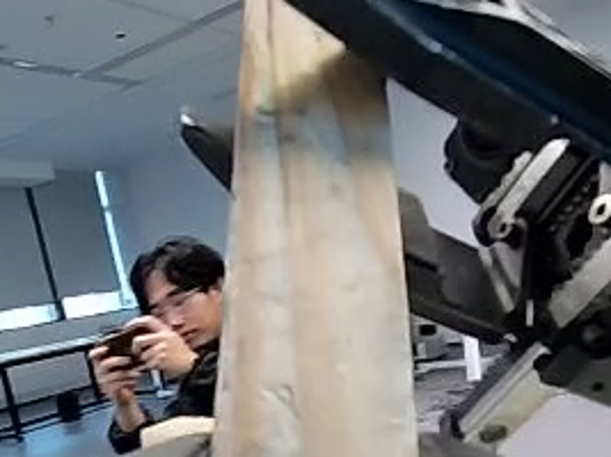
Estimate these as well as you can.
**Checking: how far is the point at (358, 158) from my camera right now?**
12.9 cm

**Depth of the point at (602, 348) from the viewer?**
17.0 cm

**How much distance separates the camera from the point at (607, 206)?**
17.4 cm

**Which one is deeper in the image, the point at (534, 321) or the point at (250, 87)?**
The point at (534, 321)

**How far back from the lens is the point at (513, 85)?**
15.1 cm

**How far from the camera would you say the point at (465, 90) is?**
15.0 cm

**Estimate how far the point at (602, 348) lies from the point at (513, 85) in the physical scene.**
6.8 cm

